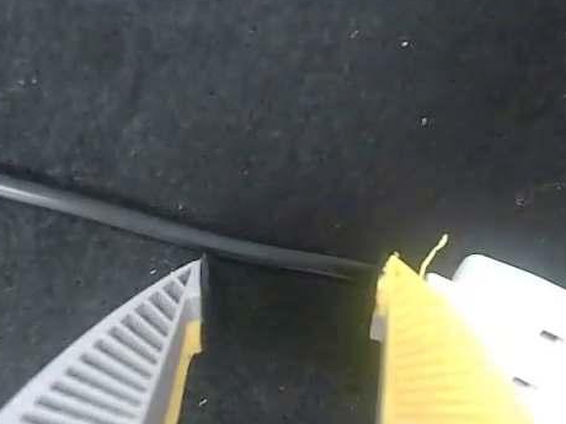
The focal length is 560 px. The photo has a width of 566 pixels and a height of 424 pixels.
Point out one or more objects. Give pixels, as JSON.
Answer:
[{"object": "black cord", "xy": [70, 202]}]

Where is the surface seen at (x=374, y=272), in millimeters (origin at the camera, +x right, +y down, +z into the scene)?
(22, 14, 133)

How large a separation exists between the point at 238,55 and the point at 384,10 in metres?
0.033

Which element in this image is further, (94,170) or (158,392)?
(94,170)

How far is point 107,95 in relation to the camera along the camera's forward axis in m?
0.114

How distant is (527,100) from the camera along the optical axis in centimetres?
12.9

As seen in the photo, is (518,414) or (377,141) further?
(377,141)

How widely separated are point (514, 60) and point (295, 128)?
0.051 metres

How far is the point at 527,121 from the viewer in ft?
0.427

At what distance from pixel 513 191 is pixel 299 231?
0.052m

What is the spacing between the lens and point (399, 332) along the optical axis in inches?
3.97

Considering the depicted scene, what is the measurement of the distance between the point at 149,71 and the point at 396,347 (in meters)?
0.072

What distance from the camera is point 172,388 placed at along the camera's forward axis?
9.8cm

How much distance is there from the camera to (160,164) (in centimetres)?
11.9

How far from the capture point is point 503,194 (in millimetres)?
134

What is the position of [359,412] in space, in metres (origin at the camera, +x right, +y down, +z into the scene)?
(0.019, 0.050, 0.143)

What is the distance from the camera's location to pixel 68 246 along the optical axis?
0.121 metres
